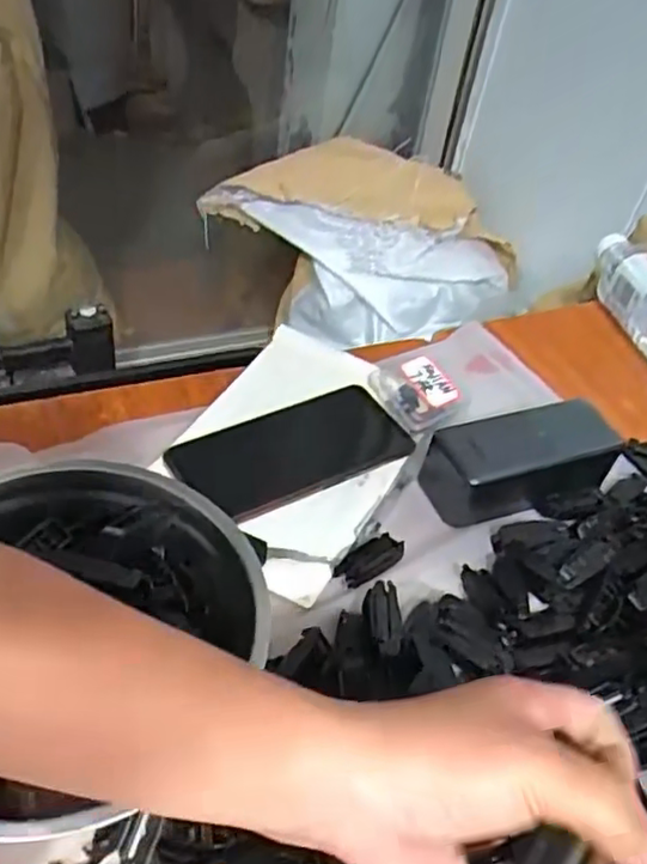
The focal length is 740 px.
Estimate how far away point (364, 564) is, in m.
0.468
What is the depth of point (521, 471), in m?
0.491
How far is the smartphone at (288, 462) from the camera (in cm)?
52.8
